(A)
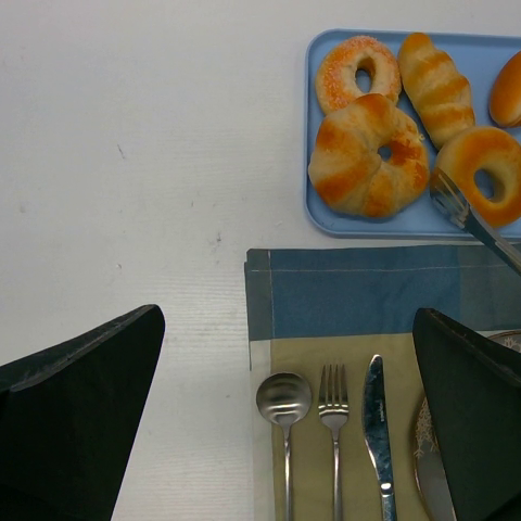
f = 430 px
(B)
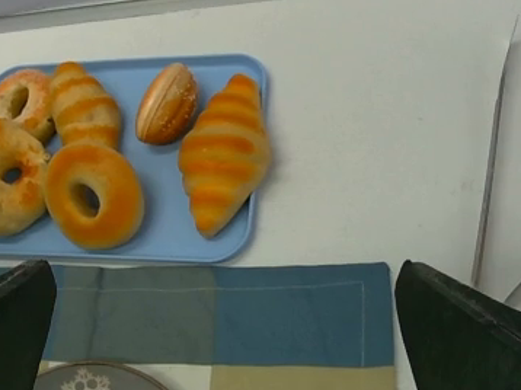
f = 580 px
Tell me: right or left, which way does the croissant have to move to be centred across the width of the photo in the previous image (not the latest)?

left

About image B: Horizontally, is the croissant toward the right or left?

left

